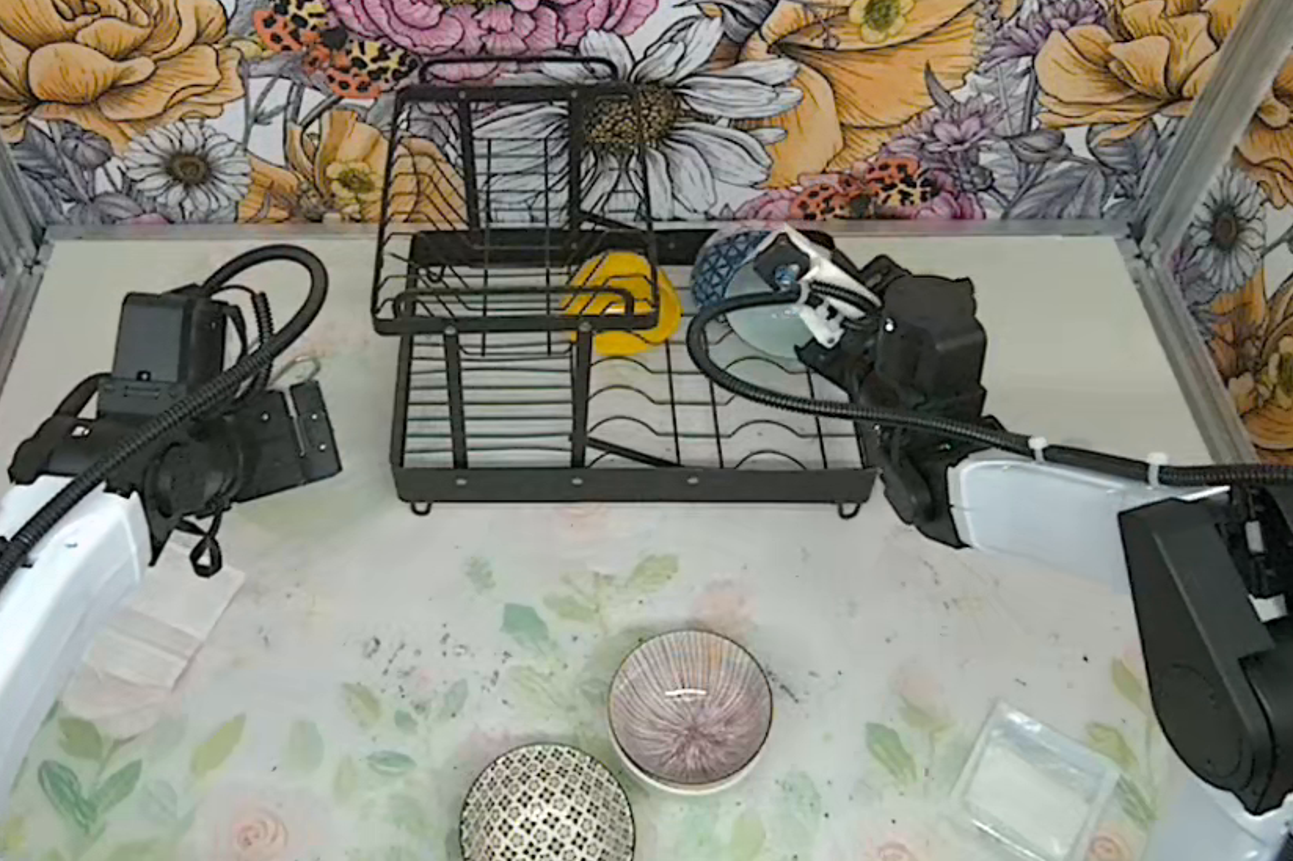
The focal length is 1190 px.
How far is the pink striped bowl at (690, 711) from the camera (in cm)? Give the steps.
Edge pixels: (632, 770), (749, 652)
Physical span: about 11.6 cm
Span in the image = sqrt((749 - 632)^2 + (770 - 652)^2) = 166 px
Depth = focal length * physical span / span in the image = 1190 * 11.6 / 166 = 83.2 cm
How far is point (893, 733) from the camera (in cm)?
90.3
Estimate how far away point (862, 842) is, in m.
0.853
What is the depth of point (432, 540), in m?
1.011
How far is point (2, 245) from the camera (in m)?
1.249
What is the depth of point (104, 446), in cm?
60.1
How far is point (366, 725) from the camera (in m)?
0.908
